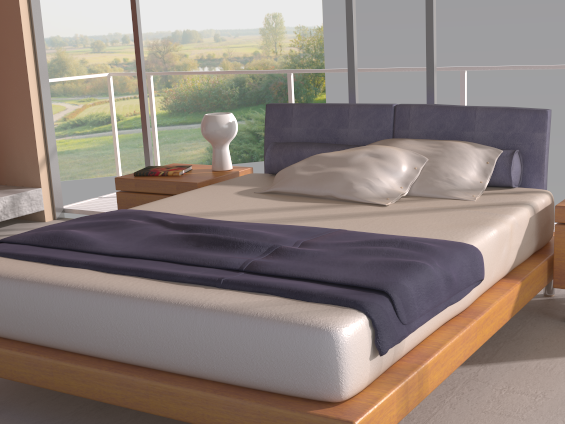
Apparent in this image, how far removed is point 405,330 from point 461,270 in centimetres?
49

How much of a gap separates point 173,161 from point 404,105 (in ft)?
65.6

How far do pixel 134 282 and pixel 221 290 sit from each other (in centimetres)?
34

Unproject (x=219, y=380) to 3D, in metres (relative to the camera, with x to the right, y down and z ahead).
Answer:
(-0.20, 0.53, 2.79)

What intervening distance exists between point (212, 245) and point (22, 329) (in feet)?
2.48

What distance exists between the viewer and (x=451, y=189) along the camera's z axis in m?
4.22

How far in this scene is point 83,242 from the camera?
3.54 meters

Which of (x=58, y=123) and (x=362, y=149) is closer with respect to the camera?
(x=362, y=149)

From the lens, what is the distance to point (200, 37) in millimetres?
24093

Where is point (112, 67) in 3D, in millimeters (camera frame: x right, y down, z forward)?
(-4449, -3777, 23505)

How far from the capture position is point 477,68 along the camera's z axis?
18.9ft

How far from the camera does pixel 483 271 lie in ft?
10.9

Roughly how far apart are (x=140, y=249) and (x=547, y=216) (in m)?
1.96

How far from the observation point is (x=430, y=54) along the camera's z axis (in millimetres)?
5140

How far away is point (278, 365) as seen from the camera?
2.64m

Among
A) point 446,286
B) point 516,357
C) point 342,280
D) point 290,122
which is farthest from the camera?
point 290,122

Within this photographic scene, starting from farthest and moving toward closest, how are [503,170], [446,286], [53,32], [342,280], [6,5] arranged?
[53,32], [6,5], [503,170], [446,286], [342,280]

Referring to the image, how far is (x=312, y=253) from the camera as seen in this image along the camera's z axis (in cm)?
318

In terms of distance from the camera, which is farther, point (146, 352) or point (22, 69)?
point (22, 69)

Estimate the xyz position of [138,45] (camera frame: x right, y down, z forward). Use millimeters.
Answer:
(-1007, -1163, 6283)

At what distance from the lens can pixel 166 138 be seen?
24.3 meters

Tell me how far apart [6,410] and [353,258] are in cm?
150

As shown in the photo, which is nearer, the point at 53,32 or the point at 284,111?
the point at 284,111
